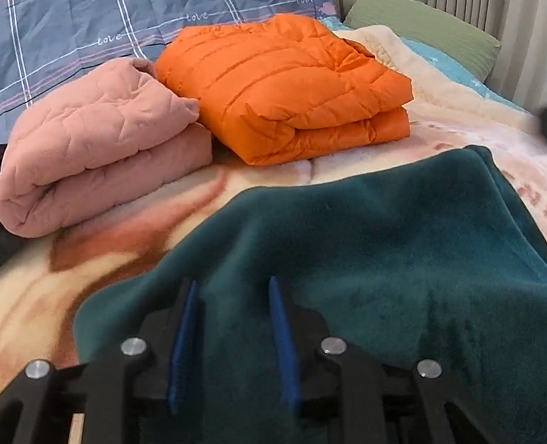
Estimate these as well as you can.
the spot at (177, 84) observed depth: 0.353 meters
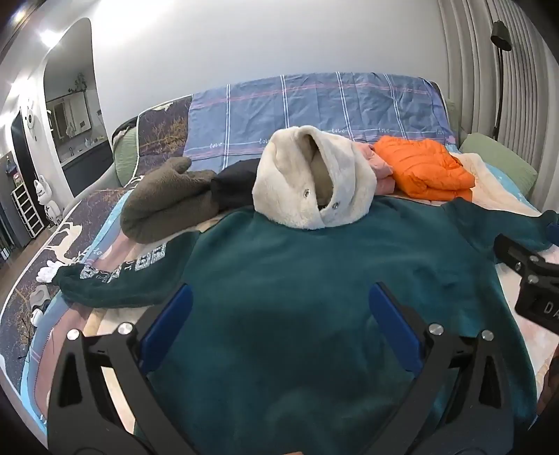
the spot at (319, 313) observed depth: 0.233 meters
